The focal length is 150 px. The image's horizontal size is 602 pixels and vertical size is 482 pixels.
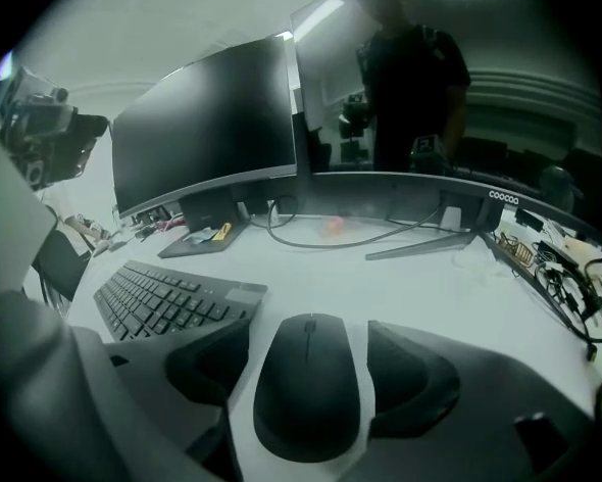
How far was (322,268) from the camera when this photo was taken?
0.703 feet

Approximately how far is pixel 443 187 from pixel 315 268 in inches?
8.34

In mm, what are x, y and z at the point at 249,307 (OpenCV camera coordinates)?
(-49, 62, 134)

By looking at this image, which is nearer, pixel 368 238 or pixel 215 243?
pixel 368 238

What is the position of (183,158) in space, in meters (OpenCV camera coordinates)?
(-0.251, -0.175, 0.262)

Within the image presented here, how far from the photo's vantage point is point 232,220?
404mm

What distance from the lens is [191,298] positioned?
15.1 cm

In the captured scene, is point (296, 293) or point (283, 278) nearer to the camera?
point (296, 293)

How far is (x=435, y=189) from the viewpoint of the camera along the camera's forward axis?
0.165m

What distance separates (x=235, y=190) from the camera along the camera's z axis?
1.440ft

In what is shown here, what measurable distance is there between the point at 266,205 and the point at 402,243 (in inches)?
13.85

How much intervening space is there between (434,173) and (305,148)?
0.218 meters

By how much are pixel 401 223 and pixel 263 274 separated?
29.8 cm

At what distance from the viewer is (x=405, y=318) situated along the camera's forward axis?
12.1cm

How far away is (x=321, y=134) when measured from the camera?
238 mm

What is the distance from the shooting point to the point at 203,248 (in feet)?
1.025

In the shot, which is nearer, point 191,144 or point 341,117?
point 341,117

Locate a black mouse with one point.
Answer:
(309, 387)
